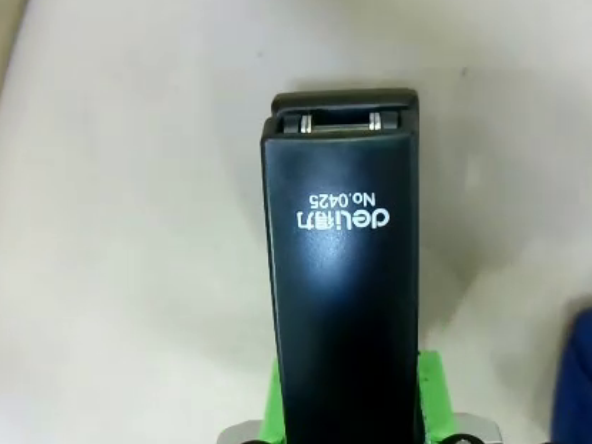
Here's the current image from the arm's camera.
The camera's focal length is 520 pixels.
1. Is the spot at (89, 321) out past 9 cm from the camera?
yes
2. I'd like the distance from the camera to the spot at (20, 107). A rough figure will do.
about 15 cm
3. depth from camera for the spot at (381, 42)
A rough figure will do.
about 13 cm
